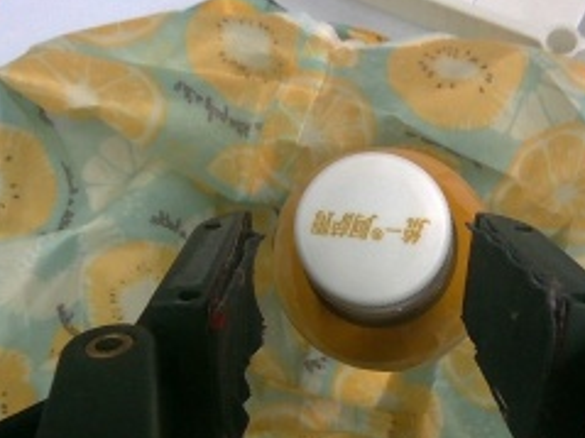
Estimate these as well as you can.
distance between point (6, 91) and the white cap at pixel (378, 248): 14.0 centimetres.
